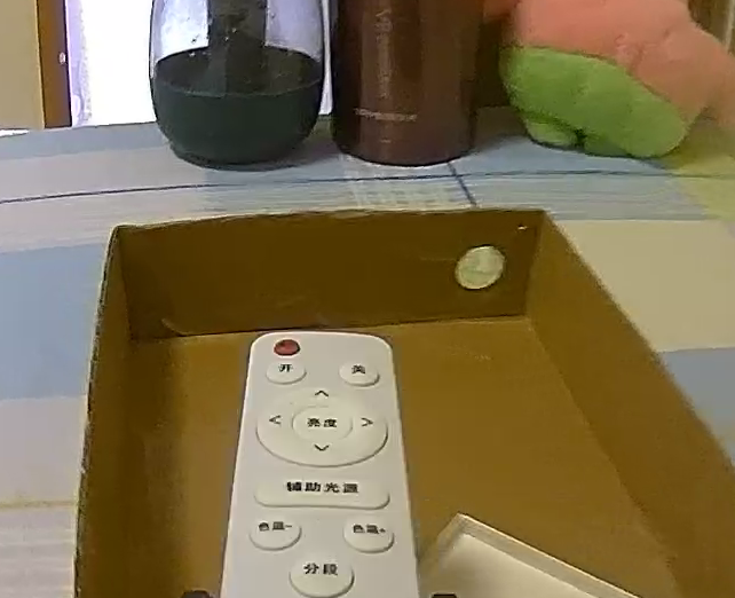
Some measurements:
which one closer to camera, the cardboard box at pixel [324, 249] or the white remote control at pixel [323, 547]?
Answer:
the white remote control
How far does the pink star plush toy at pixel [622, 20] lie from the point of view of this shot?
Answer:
22.3 inches
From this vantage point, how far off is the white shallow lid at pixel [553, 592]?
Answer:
11.5 inches
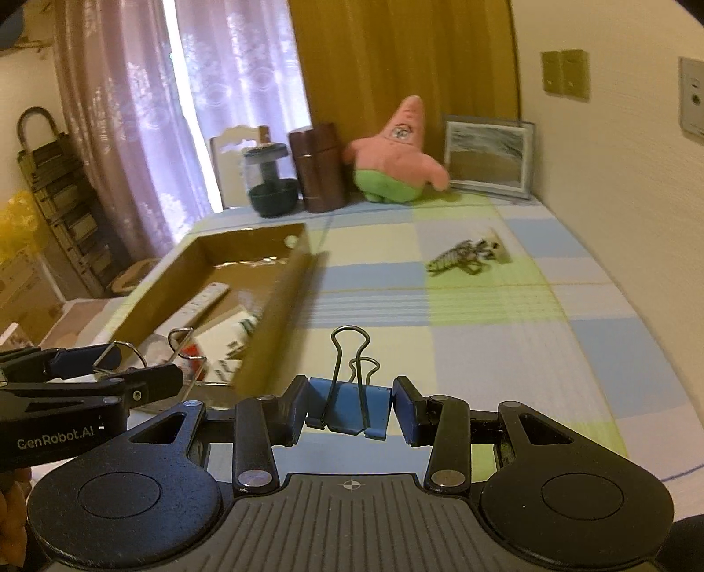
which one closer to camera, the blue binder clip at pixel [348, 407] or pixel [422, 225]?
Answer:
the blue binder clip at pixel [348, 407]
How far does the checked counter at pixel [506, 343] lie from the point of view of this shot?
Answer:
12.9 inches
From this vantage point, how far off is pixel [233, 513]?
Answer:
1.8 inches
